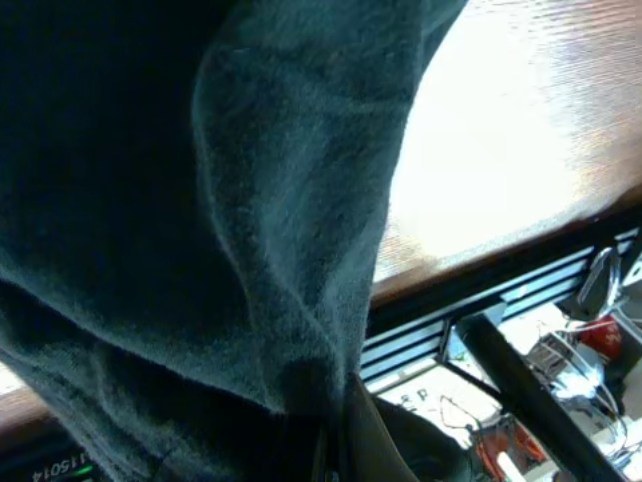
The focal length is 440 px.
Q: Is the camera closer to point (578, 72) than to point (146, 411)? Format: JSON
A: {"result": false}
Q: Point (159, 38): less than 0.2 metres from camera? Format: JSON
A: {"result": true}
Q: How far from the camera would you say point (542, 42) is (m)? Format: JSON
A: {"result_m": 0.188}
